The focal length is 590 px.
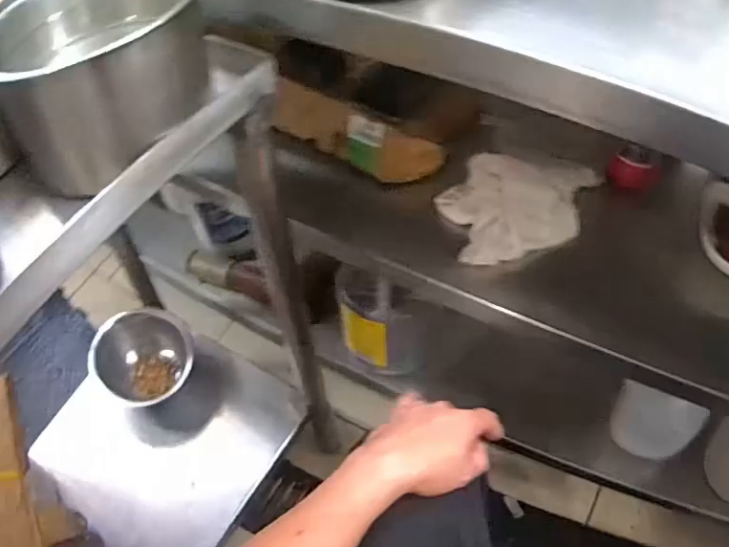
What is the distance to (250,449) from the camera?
2.781 ft

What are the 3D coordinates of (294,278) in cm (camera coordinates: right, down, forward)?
(-7.6, 0.6, 63.4)

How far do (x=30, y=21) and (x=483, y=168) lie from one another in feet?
1.762

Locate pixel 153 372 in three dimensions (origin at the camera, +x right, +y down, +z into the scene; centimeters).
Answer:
(-34.2, 16.1, 89.8)

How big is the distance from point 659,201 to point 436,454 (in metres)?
0.444

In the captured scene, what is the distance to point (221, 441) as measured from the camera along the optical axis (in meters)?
0.858

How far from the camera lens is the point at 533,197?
678mm

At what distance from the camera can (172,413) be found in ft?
2.908

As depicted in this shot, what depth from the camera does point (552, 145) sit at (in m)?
0.732

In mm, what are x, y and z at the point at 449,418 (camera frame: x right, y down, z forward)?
(70, 124, 486)

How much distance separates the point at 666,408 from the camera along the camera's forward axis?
0.678 m

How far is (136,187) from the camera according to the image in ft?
1.176

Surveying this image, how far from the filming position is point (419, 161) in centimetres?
71.0

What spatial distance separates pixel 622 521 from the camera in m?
0.910
